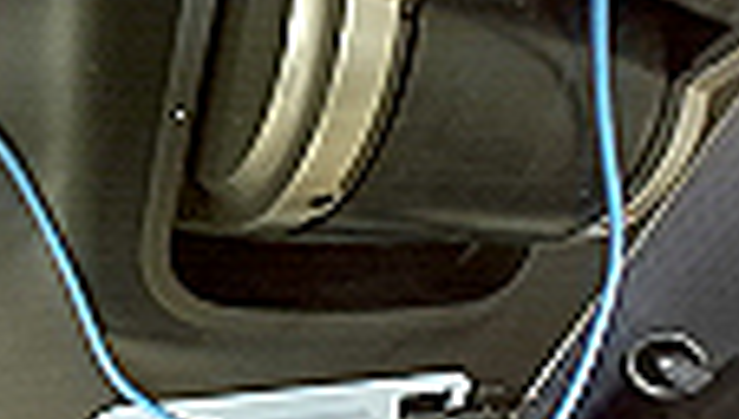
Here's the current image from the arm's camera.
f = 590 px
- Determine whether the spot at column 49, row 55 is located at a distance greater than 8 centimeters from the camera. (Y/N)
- Y.
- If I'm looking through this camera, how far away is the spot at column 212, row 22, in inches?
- Roughly 7.5 inches from the viewpoint.
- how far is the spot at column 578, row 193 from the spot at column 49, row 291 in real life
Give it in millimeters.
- roughly 199 millimeters
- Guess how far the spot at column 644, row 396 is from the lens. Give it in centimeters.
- It's roughly 128.2 centimeters from the lens.
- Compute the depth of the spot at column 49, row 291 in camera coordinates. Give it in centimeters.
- Maybe 20.6 centimeters.
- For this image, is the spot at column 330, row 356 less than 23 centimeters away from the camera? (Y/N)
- N.
